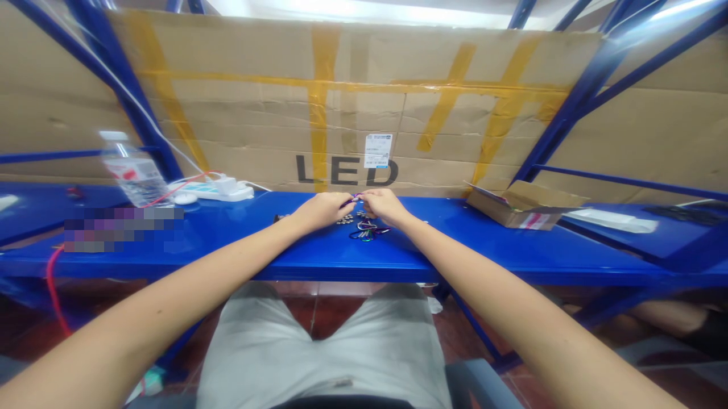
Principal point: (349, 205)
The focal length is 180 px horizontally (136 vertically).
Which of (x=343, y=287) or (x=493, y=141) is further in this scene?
(x=343, y=287)

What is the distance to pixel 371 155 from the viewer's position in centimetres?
55.3

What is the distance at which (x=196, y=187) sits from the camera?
0.547m

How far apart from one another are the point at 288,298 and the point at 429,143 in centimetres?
120.7

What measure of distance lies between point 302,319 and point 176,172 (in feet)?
3.327

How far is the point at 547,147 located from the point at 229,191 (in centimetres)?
93.3

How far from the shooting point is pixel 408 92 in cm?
45.4

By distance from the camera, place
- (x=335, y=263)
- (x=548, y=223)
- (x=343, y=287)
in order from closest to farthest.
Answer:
(x=335, y=263)
(x=548, y=223)
(x=343, y=287)

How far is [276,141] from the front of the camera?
525mm

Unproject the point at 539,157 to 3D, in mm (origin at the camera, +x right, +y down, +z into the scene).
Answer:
(578, -194, 545)

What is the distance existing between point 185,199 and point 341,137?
486mm

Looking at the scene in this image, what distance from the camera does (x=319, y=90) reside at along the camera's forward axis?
0.454 metres

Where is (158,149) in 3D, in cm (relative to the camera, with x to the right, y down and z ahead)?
(-55.0, -21.4, 51.5)

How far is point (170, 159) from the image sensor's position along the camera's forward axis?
0.544 m

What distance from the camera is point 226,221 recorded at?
54.9cm

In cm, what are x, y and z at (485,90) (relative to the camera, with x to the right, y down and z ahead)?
(34.3, -38.2, 45.1)

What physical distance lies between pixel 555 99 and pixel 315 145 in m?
0.659

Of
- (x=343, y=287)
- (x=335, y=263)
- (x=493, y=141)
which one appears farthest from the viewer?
(x=343, y=287)

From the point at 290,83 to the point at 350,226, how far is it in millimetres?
488

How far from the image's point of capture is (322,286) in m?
1.107

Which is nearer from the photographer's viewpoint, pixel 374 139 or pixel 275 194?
pixel 374 139

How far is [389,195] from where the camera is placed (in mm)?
339

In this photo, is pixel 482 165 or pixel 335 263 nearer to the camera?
pixel 335 263
